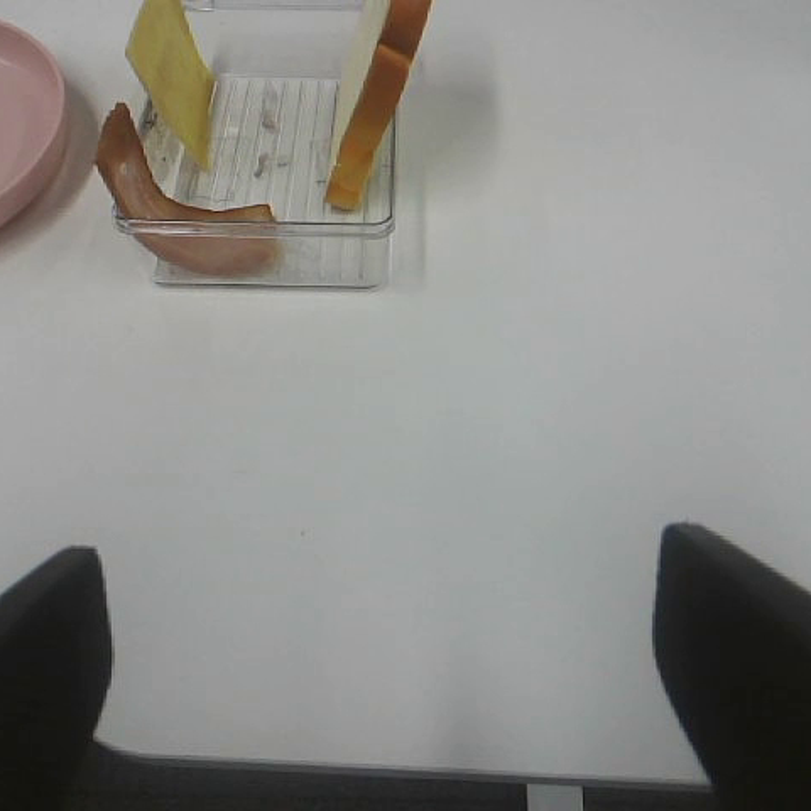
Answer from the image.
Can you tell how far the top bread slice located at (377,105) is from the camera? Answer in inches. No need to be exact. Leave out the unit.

16

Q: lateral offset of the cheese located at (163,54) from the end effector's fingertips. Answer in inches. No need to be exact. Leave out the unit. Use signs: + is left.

4

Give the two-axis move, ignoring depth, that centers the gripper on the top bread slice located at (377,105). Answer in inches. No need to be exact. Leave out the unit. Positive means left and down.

[0, -2]

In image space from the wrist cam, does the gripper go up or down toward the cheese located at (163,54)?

up

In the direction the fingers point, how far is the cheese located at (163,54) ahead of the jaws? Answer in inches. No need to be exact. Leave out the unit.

15

